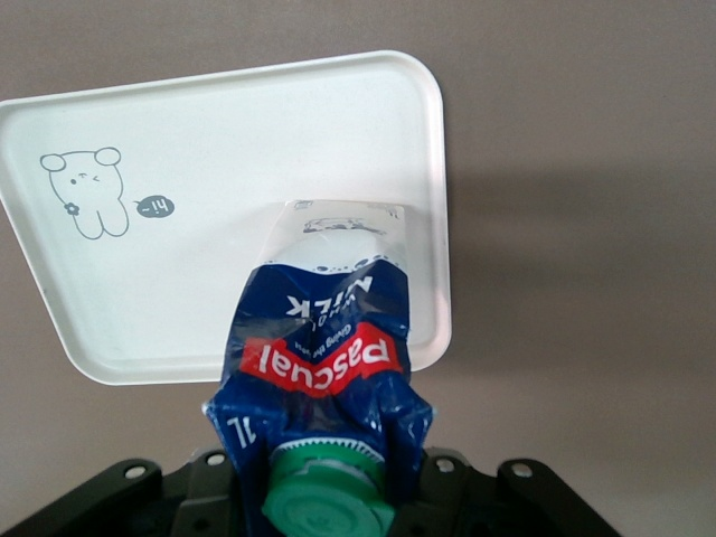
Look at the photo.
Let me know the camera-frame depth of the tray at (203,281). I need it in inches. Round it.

The depth is 13 in.

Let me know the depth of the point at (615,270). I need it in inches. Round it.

The depth is 12 in.

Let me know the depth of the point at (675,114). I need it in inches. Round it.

The depth is 10 in.

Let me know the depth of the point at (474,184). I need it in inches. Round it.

The depth is 11 in.

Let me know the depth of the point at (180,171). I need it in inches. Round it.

The depth is 12 in.

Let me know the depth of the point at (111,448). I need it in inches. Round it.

The depth is 16 in.

